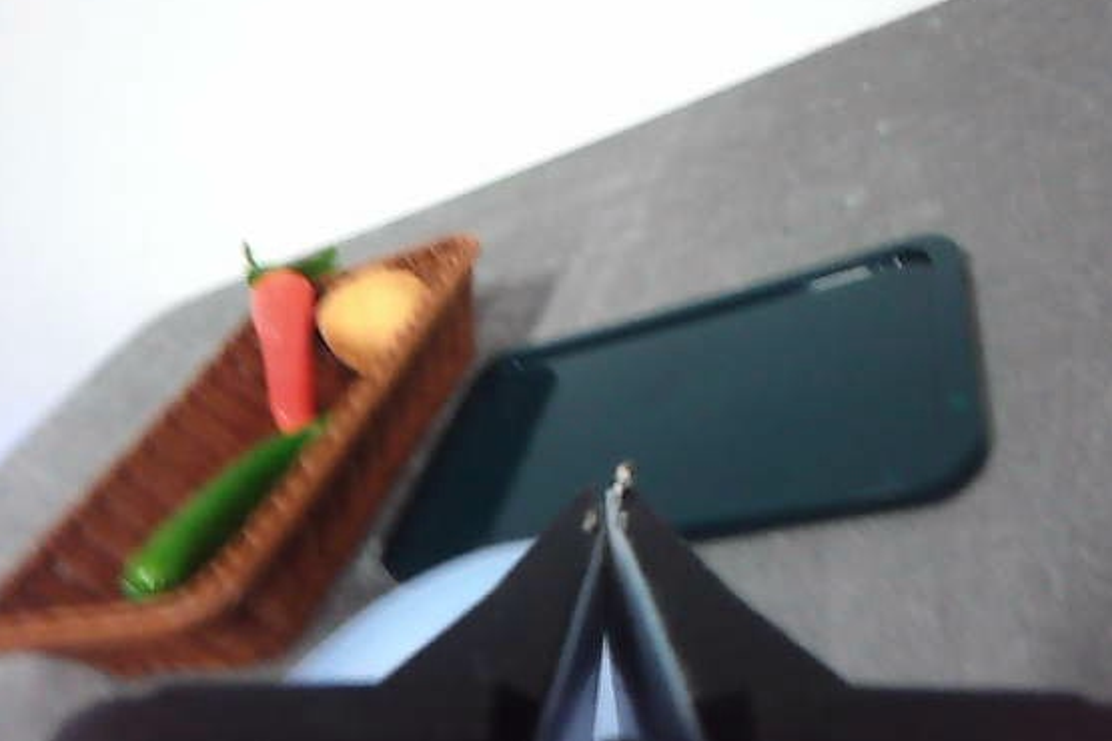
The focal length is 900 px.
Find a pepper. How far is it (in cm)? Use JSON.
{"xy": [201, 527], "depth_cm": 44.9}
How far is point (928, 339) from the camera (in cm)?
36.1
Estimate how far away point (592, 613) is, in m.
0.106
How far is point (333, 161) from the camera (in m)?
0.854
